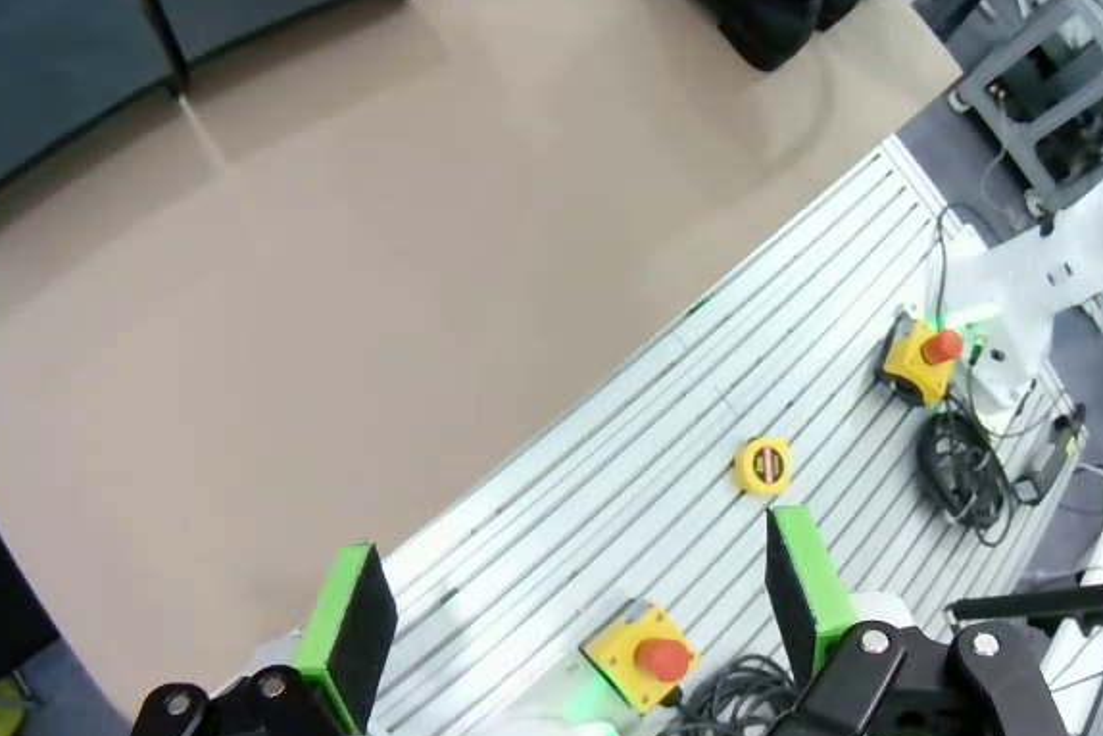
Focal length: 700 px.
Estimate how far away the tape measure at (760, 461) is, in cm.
73.8
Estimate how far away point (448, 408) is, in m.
0.50
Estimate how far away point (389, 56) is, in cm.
55.8
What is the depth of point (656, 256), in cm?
58.8
